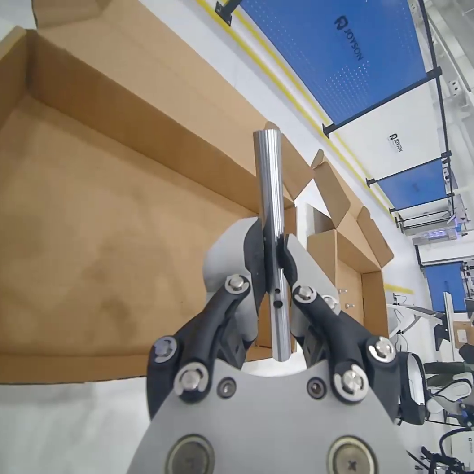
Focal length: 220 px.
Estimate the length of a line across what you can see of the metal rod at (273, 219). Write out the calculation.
Actual span: about 14.3 cm
Edge pixels: (266, 128), (285, 360)
Span in the image = sqrt((285 - 266)^2 + (360 - 128)^2) = 233 px
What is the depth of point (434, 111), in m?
2.349
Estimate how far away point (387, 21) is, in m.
1.383
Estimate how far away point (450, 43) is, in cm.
327.9
